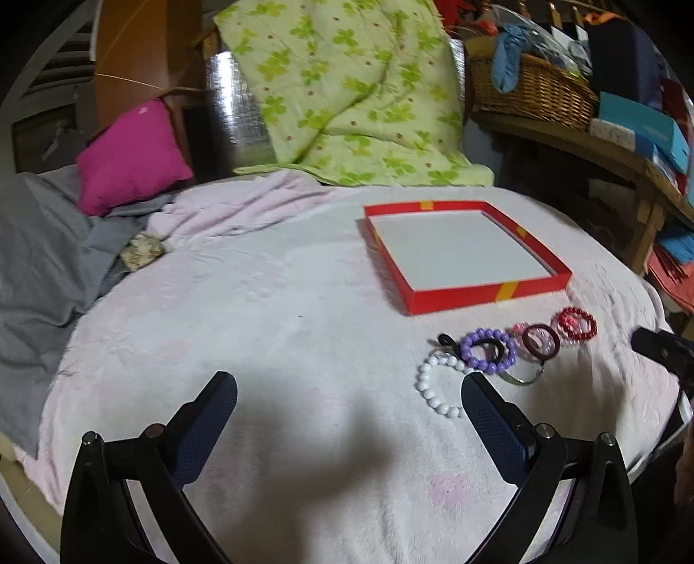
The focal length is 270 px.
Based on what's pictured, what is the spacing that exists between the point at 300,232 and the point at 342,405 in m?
0.347

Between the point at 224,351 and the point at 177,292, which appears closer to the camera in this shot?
the point at 224,351

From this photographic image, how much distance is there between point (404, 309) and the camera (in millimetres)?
296

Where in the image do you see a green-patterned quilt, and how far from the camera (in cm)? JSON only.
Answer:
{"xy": [347, 96], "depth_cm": 72.4}

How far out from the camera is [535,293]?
0.288 metres

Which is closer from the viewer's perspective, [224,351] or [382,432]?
[382,432]

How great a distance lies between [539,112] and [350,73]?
2.055ft

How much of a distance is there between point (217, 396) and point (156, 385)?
0.222m

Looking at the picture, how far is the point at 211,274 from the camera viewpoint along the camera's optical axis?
0.387m

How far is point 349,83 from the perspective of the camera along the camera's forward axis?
69.3cm

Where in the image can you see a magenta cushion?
[129, 160]

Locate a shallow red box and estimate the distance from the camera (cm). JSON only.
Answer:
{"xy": [452, 299], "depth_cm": 27.1}

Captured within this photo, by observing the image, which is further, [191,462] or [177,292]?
[177,292]

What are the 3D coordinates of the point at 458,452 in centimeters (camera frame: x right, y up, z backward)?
(8.7, -12.0, -16.8)

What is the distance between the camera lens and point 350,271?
14.20 inches

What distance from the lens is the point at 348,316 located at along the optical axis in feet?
0.972

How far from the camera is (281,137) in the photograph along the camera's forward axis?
789 mm

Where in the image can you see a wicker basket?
[534,90]

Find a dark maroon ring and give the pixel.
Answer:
(528, 343)

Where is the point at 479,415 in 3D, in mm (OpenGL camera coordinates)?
(51, -45, -86)

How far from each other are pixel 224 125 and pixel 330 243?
0.855 meters

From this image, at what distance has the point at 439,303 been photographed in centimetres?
27.3
